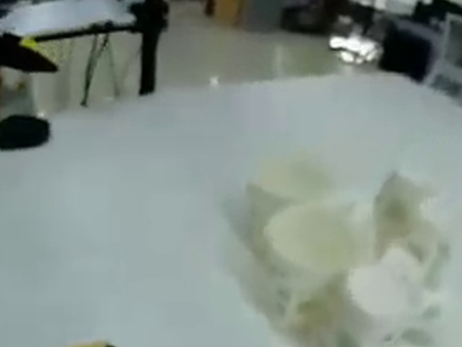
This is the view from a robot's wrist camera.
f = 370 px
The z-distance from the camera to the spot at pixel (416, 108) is 82.7 cm.
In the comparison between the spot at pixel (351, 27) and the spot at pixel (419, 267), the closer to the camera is the spot at pixel (419, 267).
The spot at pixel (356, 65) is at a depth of 421.4 cm.
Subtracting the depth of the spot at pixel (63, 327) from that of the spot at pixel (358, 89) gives 61.2 cm.
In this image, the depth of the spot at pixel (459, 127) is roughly 77.6 cm.
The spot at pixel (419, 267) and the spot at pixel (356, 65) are 440.2 cm apart.
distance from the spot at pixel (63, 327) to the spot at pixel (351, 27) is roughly 580.0 cm
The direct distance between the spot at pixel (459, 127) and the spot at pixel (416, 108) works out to 12.1 cm.
